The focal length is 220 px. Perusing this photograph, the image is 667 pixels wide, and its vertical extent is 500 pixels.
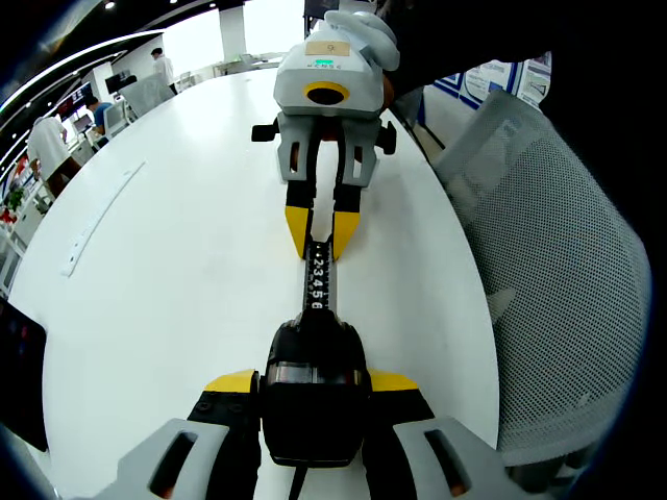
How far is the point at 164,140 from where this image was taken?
416mm

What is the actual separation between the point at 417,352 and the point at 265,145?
1.218ft

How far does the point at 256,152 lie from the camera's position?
322 millimetres

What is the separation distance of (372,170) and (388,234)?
8.1 cm

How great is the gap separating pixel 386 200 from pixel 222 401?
0.257 m

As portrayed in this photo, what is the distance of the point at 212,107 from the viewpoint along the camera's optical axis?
528mm

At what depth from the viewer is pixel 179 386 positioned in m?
0.139

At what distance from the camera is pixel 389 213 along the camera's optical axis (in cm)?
24.4

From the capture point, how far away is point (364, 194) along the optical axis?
0.260 meters

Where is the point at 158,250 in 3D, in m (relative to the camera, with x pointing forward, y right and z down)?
(0.215, -0.197, -0.014)

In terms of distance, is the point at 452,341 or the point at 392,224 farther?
the point at 392,224

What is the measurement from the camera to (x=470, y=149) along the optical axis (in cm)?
24.3

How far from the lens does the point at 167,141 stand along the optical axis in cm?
40.7

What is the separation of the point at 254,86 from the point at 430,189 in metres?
0.836

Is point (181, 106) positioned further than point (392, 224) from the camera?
Yes

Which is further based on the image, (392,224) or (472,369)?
(392,224)

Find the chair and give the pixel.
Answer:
(562,281)

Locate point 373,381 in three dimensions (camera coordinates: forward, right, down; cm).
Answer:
(8.7, 2.4, 5.4)
